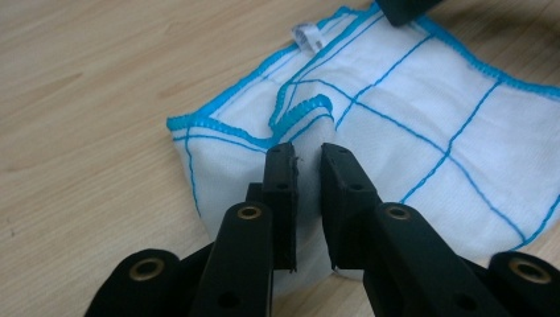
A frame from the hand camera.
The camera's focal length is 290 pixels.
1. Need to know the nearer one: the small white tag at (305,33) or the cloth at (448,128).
The cloth is closer.
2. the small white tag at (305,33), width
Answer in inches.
It measures about 0.6 inches.
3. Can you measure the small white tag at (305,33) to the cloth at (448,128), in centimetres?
I'd say 10.3 centimetres.
